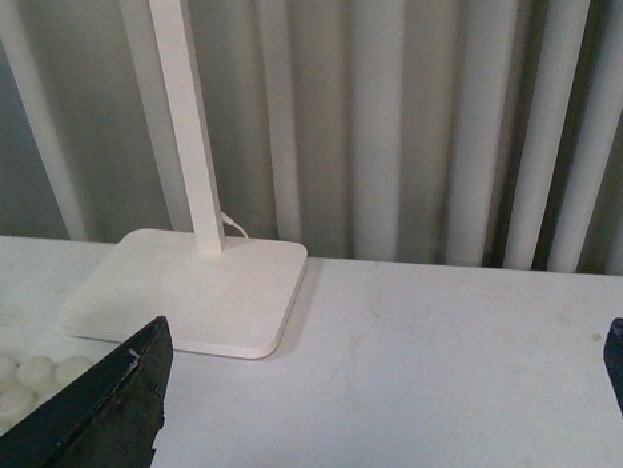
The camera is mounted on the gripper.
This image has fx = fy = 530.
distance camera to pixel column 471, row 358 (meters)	0.461
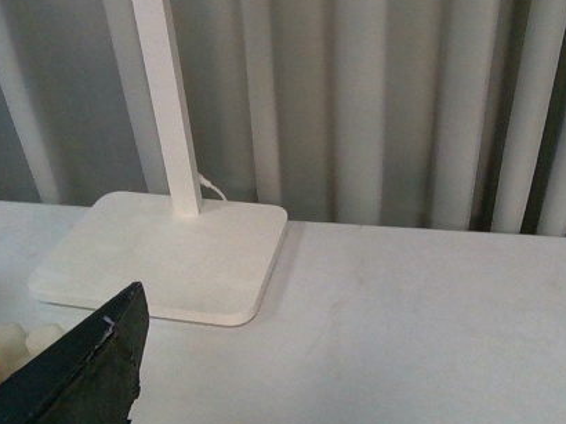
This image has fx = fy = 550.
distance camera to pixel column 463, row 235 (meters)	0.571
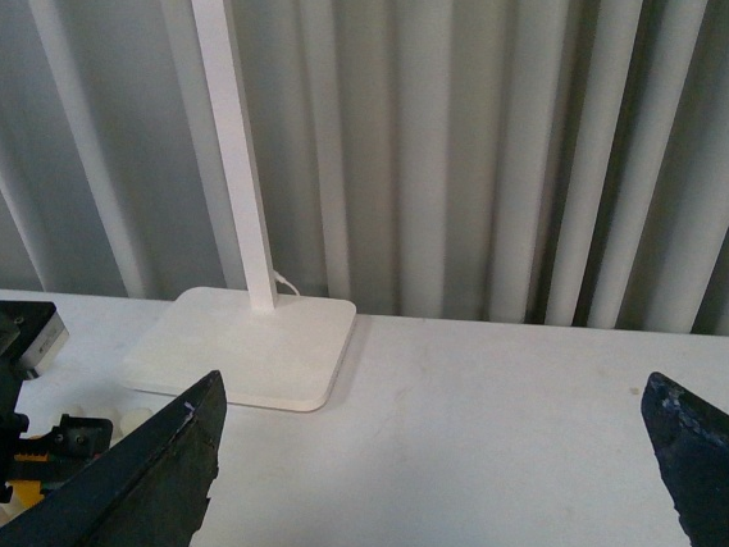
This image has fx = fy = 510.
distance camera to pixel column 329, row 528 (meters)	0.368
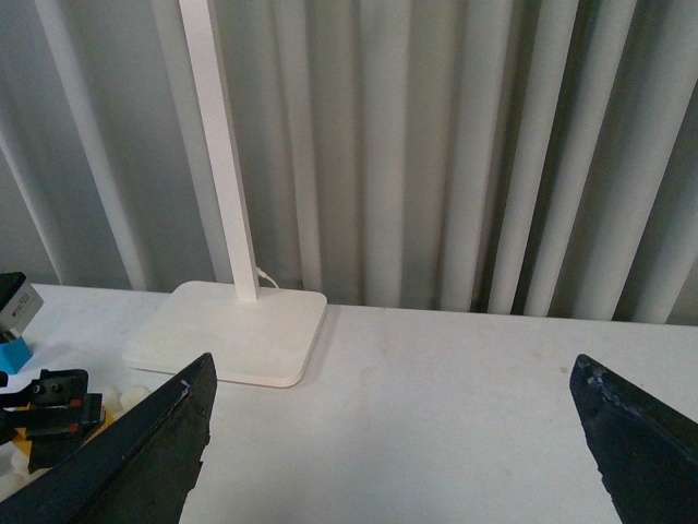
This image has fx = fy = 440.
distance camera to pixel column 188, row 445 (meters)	0.085
